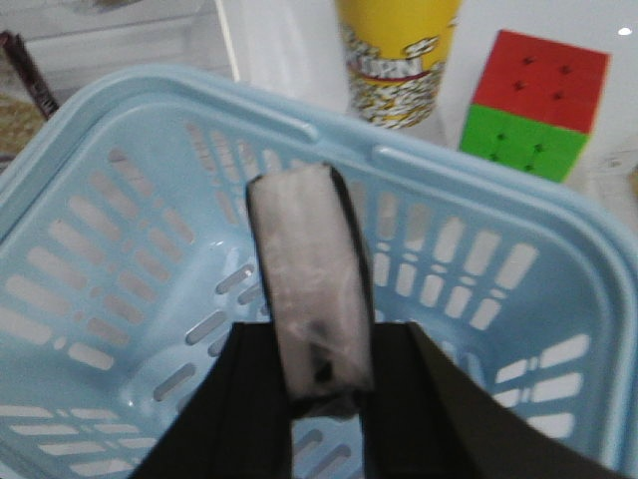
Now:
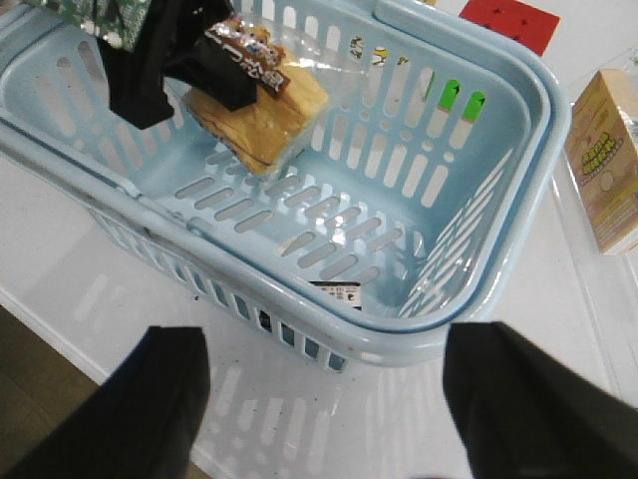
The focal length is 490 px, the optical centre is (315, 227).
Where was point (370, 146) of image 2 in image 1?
[397, 271]
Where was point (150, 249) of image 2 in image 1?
hidden
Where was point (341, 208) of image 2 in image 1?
hidden
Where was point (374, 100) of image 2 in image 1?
[392, 235]
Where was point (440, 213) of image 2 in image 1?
[495, 339]
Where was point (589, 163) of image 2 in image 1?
out of view
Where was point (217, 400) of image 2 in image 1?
out of view
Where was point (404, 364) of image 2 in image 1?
out of view
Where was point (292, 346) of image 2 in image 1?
out of view
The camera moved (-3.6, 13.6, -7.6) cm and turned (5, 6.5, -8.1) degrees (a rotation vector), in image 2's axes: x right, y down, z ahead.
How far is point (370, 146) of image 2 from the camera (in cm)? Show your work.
Match in image 1: (397, 271)
Lens distortion: small
With the camera's turn undone = (397, 271) rotated by (-5, -6.5, 8.1) degrees = (331, 321)
Disparity in y = 321 - 146 = 175 px
Pixels from centre = 321 - 227 = 94 px
Depth = (focal length × move down - pixels from centre × move ahead) / disparity = (490 × 13.6 - 94 × (-7.6)) / 175 = (6664 - (-714.4)) / 175 = 7378.4 / 175 = 42.2 cm
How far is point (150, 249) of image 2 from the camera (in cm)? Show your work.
Match in image 1: hidden, so can't triangulate
Depth ≈ 36.5 cm
